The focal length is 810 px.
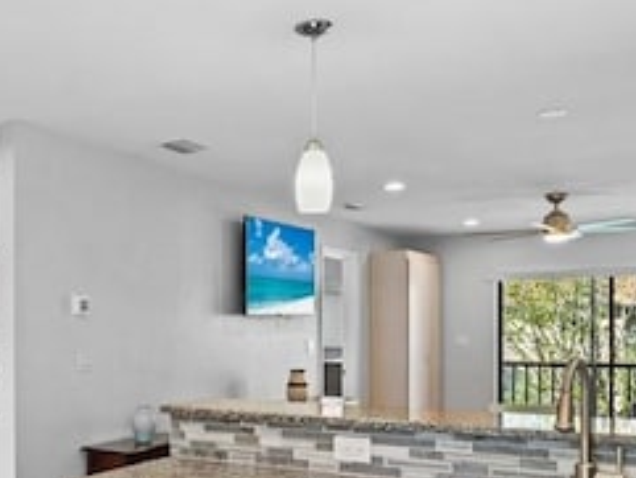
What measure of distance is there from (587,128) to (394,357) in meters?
4.44

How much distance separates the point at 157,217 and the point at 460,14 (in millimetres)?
2685

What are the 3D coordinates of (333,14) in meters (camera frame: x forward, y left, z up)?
(2.92, -0.03, 0.75)

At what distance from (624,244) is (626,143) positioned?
4.08 metres

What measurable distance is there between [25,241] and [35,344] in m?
0.53

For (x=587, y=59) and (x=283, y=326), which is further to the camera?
(x=283, y=326)

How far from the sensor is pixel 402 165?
5.63 metres

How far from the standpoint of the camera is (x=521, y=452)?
2531 millimetres

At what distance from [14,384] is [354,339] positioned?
17.1 ft

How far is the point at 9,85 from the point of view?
11.2 ft

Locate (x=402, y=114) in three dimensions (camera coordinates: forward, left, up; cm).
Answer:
(434, -38, 60)

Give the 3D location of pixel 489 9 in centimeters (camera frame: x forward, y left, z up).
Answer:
(299, -53, 75)

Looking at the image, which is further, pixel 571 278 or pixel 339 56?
pixel 571 278

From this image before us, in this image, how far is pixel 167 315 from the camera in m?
5.19

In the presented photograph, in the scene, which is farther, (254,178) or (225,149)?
(254,178)

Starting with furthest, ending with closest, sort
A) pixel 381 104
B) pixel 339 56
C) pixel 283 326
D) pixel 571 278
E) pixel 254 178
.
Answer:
1. pixel 571 278
2. pixel 283 326
3. pixel 254 178
4. pixel 381 104
5. pixel 339 56

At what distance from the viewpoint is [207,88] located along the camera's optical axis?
12.0 ft

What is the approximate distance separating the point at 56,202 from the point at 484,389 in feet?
21.7

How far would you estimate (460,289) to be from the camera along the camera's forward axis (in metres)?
9.92

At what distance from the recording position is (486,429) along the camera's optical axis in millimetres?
2530

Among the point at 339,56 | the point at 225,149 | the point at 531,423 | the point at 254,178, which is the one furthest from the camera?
the point at 254,178

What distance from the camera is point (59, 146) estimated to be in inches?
168

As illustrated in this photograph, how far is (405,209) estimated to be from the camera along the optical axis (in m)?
7.73
